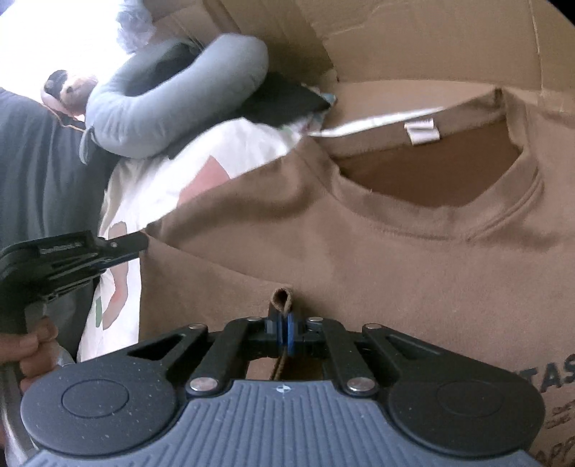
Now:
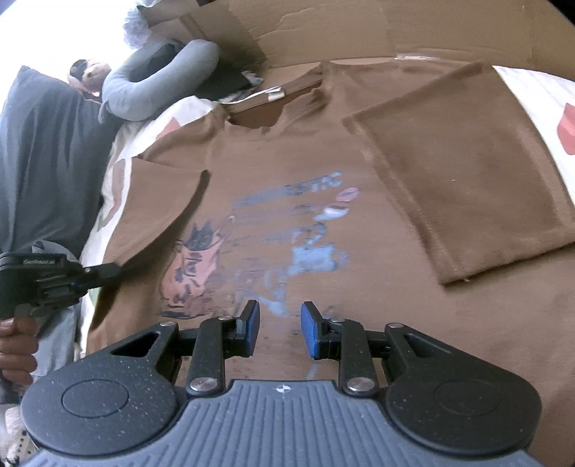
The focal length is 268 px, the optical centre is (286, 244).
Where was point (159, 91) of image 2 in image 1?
[178, 110]
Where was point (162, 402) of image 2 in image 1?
on the gripper
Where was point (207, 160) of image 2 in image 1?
[319, 264]
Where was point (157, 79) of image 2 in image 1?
[173, 91]
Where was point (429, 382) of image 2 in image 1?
on the gripper
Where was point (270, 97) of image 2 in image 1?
[413, 136]
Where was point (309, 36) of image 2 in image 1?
[416, 40]
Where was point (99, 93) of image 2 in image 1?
[84, 117]
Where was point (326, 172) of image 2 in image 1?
out of view
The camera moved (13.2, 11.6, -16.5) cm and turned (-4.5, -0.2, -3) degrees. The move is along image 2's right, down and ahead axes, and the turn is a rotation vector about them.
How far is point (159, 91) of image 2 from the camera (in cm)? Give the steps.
In image 1: (178, 110)
Lens distortion: too large to triangulate
Depth by eye ≈ 41.7 cm
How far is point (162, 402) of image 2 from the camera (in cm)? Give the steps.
In image 1: it moves with the camera, so can't triangulate
Depth by eye ≈ 4.6 cm
